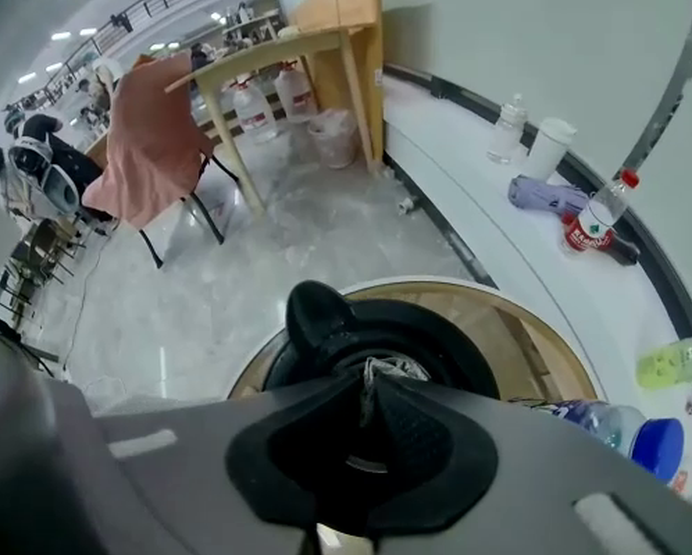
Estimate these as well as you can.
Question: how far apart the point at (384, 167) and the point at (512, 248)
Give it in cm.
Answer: 83.0

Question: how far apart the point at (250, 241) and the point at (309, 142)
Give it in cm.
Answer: 90.0

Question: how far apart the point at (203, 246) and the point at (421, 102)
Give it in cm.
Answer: 134.2

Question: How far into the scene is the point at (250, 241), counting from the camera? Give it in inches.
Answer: 40.7

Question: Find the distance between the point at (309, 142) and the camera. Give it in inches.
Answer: 54.5

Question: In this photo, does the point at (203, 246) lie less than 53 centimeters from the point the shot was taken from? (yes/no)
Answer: No

